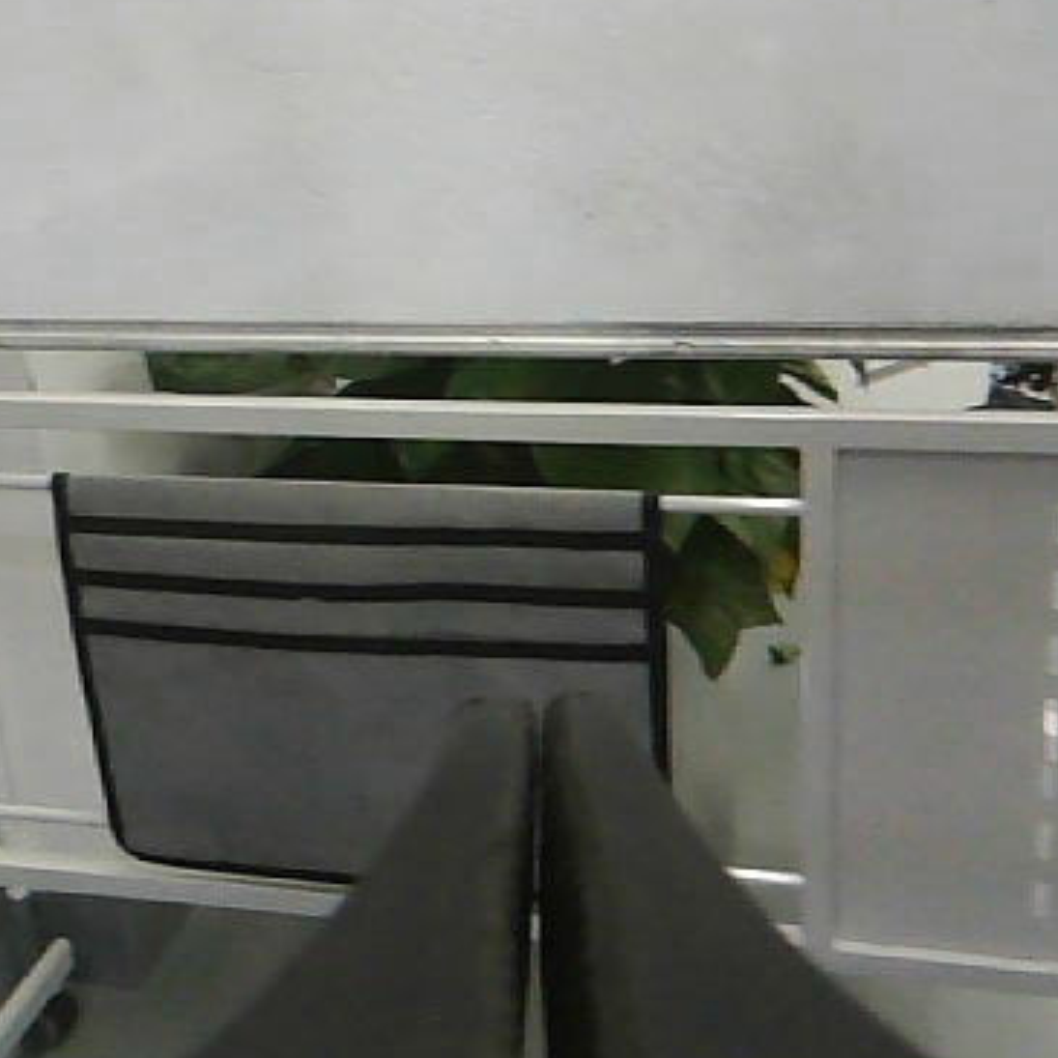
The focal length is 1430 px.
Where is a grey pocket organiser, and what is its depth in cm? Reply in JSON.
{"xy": [360, 662], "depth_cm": 94.1}
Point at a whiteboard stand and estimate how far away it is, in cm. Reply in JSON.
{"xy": [476, 56], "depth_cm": 80.0}
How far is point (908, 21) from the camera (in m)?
0.75
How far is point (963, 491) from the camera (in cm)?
81.0
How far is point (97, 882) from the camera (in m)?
1.06
